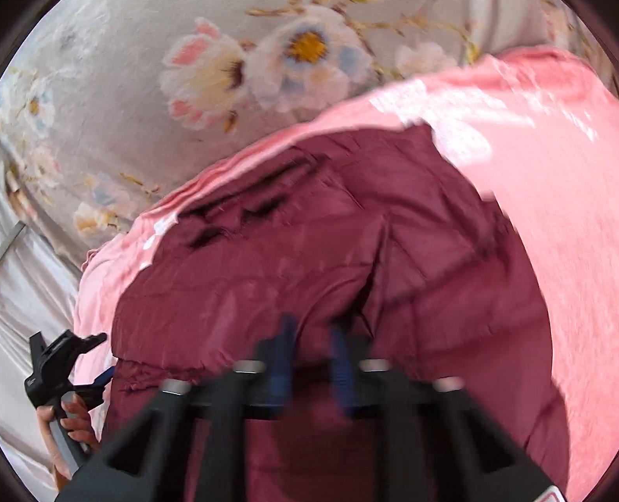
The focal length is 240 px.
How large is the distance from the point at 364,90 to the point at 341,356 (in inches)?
18.39

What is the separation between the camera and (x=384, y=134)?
0.704 ft

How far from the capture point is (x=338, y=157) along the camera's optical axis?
0.243 metres

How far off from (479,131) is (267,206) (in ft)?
0.847

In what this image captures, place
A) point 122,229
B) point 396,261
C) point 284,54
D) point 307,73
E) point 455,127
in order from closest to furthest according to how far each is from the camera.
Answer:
1. point 396,261
2. point 455,127
3. point 284,54
4. point 307,73
5. point 122,229

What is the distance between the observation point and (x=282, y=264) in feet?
0.513

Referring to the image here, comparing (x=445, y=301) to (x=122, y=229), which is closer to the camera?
(x=445, y=301)

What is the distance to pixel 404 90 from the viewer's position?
322 mm

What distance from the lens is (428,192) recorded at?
0.473ft

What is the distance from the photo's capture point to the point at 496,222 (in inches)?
4.55

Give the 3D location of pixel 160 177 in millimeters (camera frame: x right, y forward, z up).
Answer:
(-337, 458, 171)

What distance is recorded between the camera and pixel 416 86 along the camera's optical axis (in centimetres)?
31.0

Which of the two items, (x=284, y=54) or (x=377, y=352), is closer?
(x=377, y=352)

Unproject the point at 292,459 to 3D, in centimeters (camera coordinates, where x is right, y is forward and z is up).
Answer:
(-0.9, 8.7, -10.3)

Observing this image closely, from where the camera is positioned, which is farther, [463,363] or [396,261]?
[396,261]

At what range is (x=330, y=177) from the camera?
215 millimetres

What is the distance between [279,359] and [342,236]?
0.084m

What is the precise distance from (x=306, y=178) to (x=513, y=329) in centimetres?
22.4

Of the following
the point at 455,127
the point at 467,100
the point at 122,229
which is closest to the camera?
the point at 455,127

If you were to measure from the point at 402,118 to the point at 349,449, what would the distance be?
1.187ft

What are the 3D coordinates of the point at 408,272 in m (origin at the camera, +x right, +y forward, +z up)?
(0.055, 0.128, -0.012)

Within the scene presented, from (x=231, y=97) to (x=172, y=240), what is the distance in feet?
0.870

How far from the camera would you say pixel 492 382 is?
68 mm
